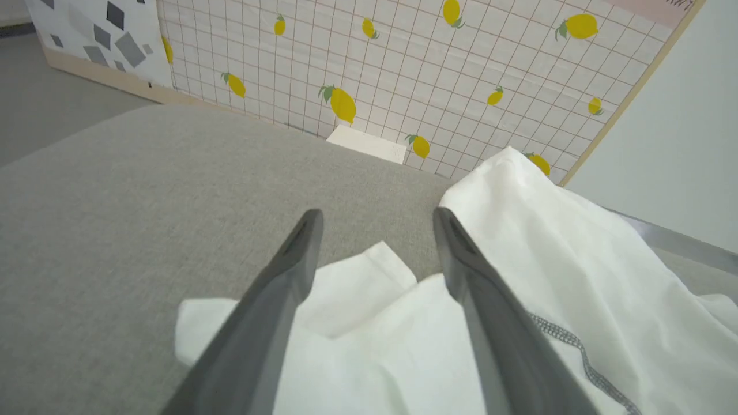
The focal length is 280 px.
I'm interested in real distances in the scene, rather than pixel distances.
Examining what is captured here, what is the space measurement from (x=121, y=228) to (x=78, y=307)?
6.1cm

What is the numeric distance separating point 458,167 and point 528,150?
19.5 centimetres

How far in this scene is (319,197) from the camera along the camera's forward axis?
26.1cm

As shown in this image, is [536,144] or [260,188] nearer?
[260,188]

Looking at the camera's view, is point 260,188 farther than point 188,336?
Yes

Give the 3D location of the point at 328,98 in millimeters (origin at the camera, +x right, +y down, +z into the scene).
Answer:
(-114, -289, 823)

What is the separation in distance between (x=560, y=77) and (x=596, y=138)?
7.72 inches

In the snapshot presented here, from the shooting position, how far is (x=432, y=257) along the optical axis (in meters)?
0.233

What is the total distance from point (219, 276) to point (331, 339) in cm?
8.3

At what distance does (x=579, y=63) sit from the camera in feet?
2.087

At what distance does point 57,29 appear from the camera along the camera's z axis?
0.873m

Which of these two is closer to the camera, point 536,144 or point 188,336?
point 188,336

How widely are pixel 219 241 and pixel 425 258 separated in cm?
15.7

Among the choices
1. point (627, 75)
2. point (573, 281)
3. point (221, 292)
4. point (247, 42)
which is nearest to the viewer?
point (221, 292)

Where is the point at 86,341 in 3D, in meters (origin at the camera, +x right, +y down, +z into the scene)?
(-0.145, 0.075, 0.138)

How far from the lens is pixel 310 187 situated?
10.63 inches

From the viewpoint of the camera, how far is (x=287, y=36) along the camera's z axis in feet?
2.437

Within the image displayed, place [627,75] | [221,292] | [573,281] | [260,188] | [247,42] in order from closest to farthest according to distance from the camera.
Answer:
[221,292] → [573,281] → [260,188] → [627,75] → [247,42]

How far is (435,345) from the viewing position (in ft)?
0.528

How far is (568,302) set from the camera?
7.76 inches

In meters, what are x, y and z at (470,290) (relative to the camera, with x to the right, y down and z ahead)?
(0.028, 0.025, 0.076)

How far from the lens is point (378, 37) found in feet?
2.289

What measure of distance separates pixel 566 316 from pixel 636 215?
1.181 m
